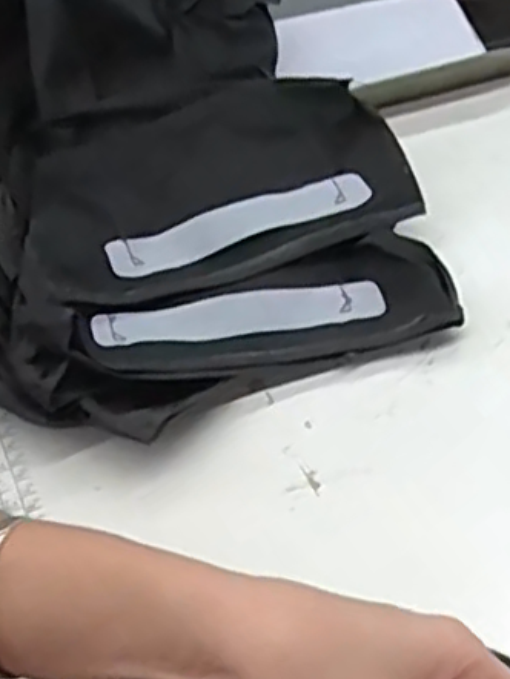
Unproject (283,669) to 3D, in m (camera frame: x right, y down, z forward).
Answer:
(0.009, 0.099, 0.274)

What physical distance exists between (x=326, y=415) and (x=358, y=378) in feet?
0.107

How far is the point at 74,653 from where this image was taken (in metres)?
0.291

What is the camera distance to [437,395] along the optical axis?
49.4cm

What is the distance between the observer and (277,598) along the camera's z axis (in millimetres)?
284

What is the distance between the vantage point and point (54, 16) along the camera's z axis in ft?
2.067

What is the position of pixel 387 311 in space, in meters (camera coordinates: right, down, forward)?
(0.075, -0.016, 0.519)

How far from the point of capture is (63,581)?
0.293 m

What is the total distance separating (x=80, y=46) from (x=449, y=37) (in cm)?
39.1

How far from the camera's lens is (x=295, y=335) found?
0.506 metres

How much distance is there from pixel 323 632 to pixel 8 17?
1.849ft

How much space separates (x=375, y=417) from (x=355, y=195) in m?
0.150

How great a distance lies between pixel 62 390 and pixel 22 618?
172 millimetres

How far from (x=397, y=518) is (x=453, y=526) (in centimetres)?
3.1

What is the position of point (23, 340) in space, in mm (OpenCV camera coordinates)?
(-119, 0, 473)

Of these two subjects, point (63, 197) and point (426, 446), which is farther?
point (63, 197)

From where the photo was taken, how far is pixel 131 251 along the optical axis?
528mm

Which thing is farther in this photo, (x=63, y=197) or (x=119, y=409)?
(x=63, y=197)

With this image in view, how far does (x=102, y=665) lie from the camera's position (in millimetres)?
292

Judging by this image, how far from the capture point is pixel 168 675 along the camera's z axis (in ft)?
0.953

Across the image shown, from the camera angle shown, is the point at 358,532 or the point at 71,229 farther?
the point at 71,229

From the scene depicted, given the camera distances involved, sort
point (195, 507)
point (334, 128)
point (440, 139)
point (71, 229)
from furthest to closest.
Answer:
point (440, 139) → point (334, 128) → point (71, 229) → point (195, 507)

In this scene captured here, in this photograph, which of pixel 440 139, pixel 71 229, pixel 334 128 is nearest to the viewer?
pixel 71 229
